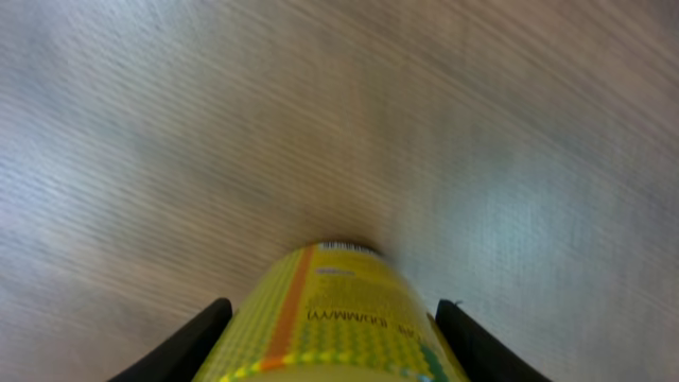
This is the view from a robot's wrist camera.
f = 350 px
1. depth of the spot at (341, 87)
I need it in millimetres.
100 millimetres, roughly.
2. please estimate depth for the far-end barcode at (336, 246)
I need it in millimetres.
Close to 113 millimetres.
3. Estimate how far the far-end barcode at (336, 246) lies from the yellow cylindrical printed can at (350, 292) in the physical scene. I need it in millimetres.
Best guess: 37 millimetres.
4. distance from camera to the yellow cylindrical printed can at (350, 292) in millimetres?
It's roughly 77 millimetres from the lens.
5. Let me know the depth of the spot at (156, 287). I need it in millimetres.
I'd say 118 millimetres.
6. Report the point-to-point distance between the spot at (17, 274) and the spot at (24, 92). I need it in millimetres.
Around 61 millimetres, point to point.
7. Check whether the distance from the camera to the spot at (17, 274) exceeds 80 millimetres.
yes
